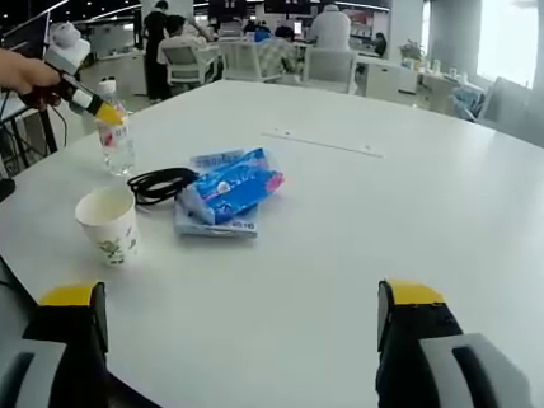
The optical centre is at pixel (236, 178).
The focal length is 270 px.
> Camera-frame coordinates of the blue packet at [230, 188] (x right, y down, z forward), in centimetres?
[-1.2, 2.5, 36.1]
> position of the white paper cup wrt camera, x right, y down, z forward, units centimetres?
[-16.1, 5.2, 29.2]
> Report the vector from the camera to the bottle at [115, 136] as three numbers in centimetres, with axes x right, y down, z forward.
[-21.9, -5.9, 43.2]
